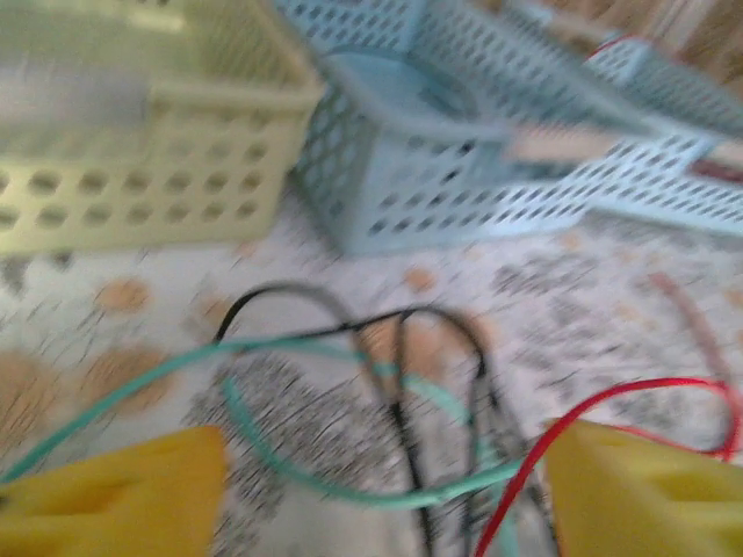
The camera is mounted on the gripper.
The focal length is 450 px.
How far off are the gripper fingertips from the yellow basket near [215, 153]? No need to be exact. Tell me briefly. That's about 5 in.
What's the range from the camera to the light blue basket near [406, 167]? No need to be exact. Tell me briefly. About 8 in.
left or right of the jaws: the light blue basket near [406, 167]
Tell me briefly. For the light blue basket near [406, 167], it's right.
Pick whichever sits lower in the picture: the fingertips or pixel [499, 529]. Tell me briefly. Pixel [499, 529] is lower in the picture.
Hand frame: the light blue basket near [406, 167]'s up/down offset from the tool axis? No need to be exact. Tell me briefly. A correction of 1 in up.
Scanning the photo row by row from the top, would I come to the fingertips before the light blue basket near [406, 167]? No.
